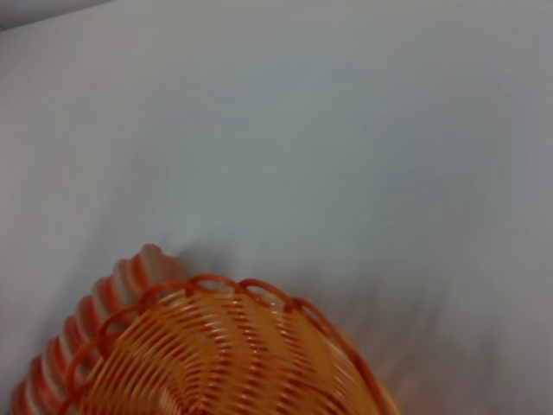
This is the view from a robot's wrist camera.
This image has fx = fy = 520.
how about the basket @ (233,354), is it farther than 15 cm from the camera
Yes
depth from camera for the spot at pixel (79,123)
~49.8 cm
Which is the far one, the spot at pixel (518,312) or the spot at pixel (395,13)?
The spot at pixel (395,13)
Please give distance of the basket @ (233,354) from the spot at pixel (193,23).
~31.1 cm
